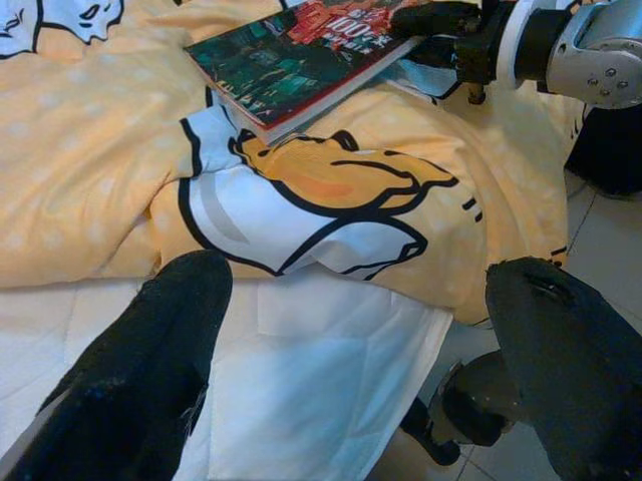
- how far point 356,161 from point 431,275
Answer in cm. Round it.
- 11 cm
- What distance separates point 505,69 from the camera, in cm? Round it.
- 28 cm
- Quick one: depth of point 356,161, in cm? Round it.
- 27 cm
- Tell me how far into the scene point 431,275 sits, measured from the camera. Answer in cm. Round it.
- 31 cm
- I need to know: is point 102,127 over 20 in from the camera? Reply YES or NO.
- NO
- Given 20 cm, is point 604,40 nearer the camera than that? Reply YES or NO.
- NO
